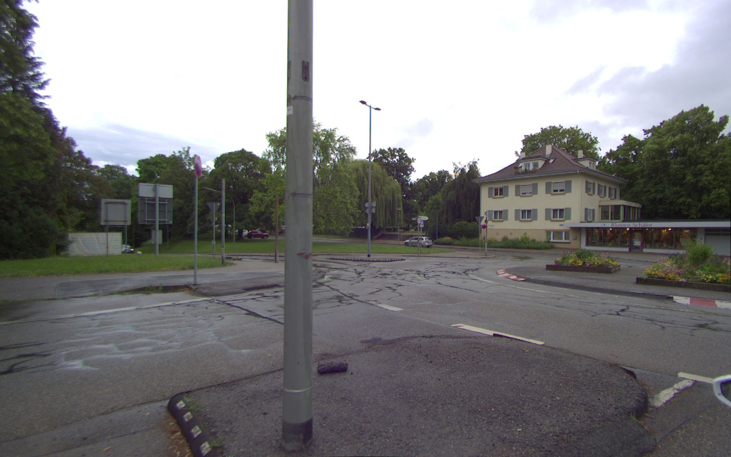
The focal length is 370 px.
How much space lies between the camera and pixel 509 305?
7.88 metres

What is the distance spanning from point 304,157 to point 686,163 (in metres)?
61.7

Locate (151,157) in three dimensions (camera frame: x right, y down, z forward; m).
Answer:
(-44.25, -14.47, 76.40)

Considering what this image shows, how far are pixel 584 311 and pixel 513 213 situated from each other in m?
45.8

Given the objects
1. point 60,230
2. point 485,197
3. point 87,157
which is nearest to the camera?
point 60,230

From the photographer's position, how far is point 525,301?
847cm

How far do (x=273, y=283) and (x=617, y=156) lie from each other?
6430cm

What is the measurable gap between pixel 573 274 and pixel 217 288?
11782mm

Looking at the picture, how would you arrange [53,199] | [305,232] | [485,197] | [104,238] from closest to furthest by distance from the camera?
1. [305,232]
2. [53,199]
3. [104,238]
4. [485,197]

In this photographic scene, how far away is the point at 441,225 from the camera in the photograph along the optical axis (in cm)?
5823

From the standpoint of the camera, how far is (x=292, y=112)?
2256 mm

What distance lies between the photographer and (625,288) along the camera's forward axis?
1054cm

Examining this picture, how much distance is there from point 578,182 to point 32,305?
49.0 m

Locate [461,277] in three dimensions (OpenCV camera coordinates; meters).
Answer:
(3.32, 1.58, 13.42)

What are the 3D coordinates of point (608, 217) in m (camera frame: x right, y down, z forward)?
(30.23, -1.69, 47.05)

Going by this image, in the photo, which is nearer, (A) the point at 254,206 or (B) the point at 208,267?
(B) the point at 208,267

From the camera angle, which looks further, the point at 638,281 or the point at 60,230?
the point at 60,230

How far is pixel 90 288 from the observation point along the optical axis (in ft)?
31.6

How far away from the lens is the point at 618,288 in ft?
35.1

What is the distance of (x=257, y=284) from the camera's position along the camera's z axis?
33.8 ft

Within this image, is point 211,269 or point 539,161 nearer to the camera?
point 211,269

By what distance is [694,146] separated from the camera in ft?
159

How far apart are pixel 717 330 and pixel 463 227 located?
163 feet
